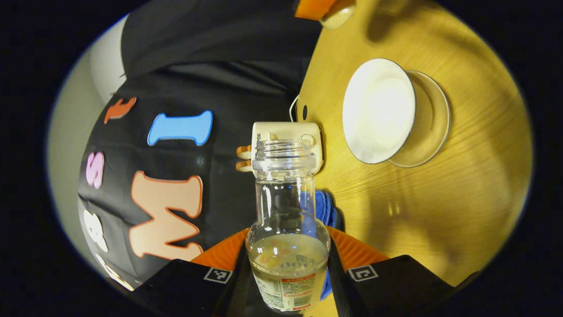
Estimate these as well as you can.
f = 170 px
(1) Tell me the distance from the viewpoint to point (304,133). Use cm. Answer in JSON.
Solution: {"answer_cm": 34.1}
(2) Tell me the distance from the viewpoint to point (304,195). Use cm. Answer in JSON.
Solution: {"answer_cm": 9.9}
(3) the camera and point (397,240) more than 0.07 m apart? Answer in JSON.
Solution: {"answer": true}
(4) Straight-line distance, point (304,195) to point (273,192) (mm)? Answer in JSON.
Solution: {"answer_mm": 20}
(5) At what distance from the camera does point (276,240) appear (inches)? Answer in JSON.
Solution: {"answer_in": 3.7}
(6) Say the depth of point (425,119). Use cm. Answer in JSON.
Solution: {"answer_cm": 10.7}
